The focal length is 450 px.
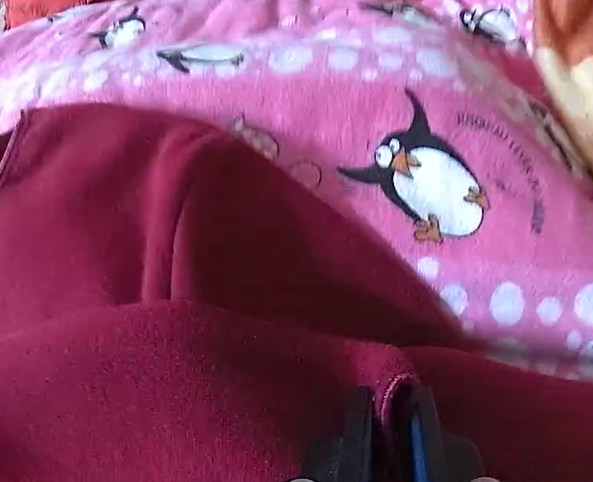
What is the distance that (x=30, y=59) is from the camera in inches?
10.70

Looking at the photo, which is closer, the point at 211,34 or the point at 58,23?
the point at 211,34

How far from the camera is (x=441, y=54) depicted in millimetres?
181

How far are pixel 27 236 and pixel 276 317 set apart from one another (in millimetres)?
104

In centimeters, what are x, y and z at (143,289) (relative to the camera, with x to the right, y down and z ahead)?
(-4.7, 1.3, 13.1)

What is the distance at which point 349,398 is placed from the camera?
10.7 cm

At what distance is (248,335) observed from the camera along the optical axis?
11.6 centimetres

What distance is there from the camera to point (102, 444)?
0.102m

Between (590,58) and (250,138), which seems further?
(590,58)

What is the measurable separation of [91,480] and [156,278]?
60 millimetres

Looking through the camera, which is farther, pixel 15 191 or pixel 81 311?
pixel 15 191

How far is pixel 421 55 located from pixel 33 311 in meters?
0.182

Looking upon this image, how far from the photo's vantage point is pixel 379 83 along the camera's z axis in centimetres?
16.9

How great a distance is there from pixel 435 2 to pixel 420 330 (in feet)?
0.921

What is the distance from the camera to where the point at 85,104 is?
179 mm

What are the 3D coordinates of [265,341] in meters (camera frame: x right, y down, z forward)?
(-0.008, 0.026, 0.116)

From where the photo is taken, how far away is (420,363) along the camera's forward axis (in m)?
0.119

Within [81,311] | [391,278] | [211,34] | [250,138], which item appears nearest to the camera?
[81,311]

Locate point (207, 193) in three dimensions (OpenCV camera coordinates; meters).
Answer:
(-0.028, -0.015, 0.141)

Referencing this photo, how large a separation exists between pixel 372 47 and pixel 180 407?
0.529 ft

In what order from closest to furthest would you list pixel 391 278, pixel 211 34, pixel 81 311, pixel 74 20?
1. pixel 81 311
2. pixel 391 278
3. pixel 211 34
4. pixel 74 20

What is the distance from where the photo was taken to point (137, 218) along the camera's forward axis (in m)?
0.144

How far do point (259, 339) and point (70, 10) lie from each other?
1.210 ft
